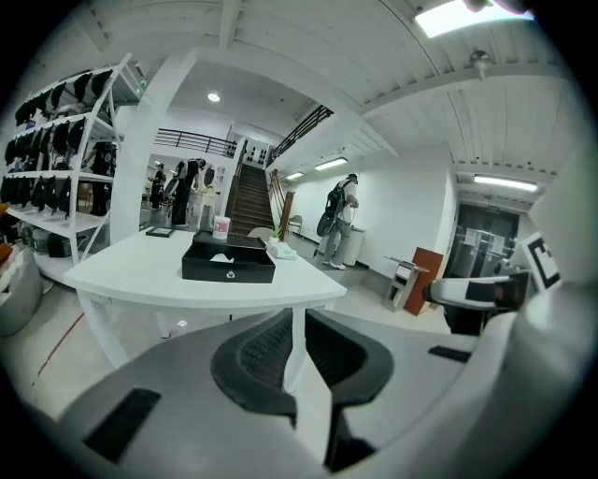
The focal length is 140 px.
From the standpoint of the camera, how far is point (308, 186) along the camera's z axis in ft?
16.060

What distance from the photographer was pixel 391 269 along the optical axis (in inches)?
92.26

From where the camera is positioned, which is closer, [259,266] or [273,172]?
[259,266]

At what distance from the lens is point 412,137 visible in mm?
1830

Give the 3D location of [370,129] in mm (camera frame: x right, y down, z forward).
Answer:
(1182, -1806, 1820)

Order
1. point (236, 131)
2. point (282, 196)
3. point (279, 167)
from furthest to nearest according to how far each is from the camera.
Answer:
point (236, 131), point (279, 167), point (282, 196)

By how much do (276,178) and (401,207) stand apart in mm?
4027

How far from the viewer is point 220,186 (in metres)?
4.447

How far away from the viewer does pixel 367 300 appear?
205.5 centimetres

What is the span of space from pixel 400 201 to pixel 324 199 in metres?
2.214

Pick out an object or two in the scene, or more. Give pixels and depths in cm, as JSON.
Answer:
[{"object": "box", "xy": [229, 267], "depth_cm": 32.6}]

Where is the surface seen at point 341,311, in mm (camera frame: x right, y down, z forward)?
(556, 918, 1663)

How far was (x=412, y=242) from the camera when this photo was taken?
81.42 inches

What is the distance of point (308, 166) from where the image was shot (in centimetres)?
453.8

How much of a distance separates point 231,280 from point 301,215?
4.876 meters

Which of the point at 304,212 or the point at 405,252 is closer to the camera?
the point at 405,252

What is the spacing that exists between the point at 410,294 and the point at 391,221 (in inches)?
53.58

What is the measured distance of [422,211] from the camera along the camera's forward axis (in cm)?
194.4
